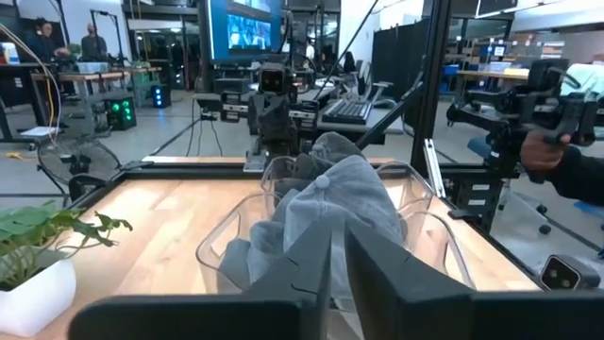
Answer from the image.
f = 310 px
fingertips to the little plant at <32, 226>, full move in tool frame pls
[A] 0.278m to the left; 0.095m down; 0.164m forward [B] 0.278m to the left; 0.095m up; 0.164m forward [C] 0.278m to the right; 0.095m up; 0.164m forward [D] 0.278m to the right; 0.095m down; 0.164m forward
A
